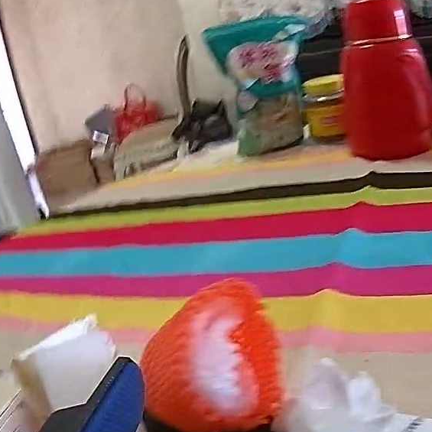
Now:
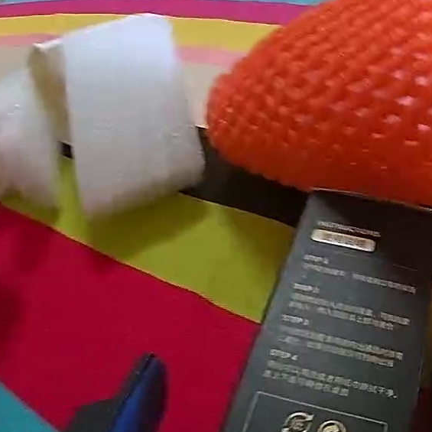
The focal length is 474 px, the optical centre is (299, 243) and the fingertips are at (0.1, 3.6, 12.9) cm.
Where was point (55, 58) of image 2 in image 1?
[33, 368]
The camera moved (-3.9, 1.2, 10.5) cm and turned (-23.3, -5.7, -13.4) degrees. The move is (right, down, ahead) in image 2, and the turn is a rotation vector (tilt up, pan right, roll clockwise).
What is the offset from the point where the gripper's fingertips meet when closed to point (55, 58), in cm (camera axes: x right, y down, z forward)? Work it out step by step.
In image 1: (33, 368)
Lens distortion: too large to triangulate
Depth: about 18.0 cm
Right of the camera: about -10.9 cm
Down from the camera: about -8.3 cm
Offset = (right, down, depth) - fingertips = (-10.9, -8.3, 18.0) - (0.1, 3.6, 12.9) = (-11.0, -11.9, 5.1) cm
Between the fingers? no
